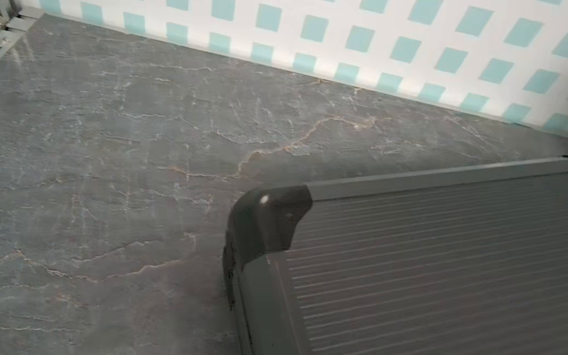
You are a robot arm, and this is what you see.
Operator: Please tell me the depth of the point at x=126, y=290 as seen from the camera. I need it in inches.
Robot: about 10.4 inches
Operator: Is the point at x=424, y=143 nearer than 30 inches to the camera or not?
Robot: yes
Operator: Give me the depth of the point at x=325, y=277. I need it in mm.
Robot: about 203 millimetres
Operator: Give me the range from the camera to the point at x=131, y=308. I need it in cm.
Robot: about 25.8 centimetres
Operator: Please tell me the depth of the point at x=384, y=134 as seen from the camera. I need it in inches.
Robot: about 17.2 inches
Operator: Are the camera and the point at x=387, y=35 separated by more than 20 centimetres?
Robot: yes
